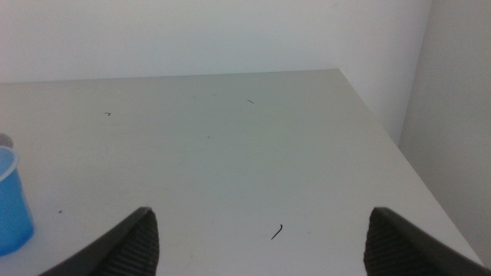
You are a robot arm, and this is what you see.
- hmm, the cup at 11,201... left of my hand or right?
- Left
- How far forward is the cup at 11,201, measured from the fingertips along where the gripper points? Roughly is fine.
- 0.15 m
